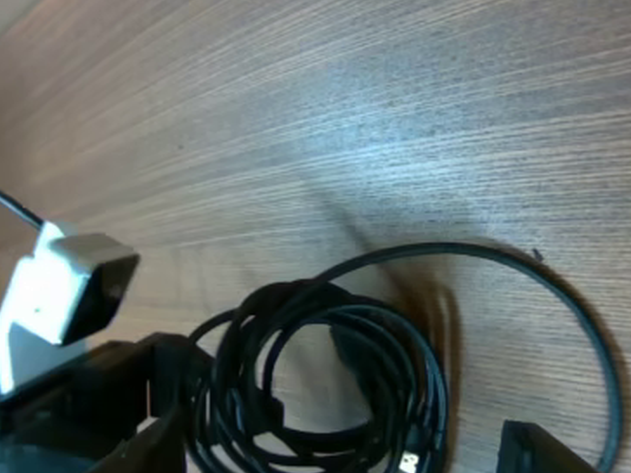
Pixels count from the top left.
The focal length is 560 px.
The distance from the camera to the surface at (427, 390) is 28.5 centimetres.
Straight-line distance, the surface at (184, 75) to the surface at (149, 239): 14.5 centimetres.
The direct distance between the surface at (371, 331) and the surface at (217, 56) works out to 23.5 centimetres.
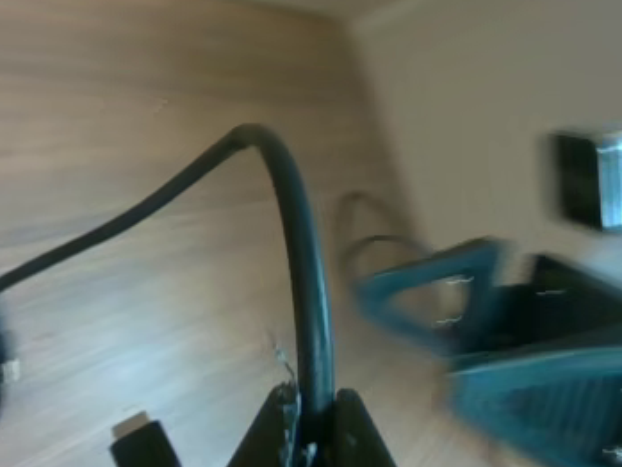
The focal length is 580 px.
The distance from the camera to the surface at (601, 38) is 75.6 centimetres.
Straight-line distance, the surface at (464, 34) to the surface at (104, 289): 65.0 centimetres.
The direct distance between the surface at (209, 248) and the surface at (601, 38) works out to 59.4 centimetres.
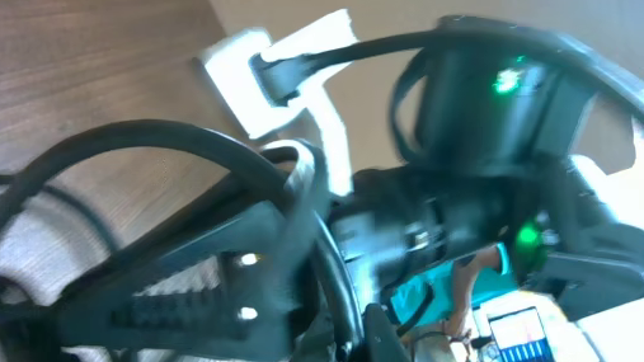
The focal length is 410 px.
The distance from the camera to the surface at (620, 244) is 17.8 centimetres.
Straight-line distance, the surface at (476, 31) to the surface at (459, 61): 1.4 centimetres.
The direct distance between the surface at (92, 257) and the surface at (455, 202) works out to 34.4 centimetres.
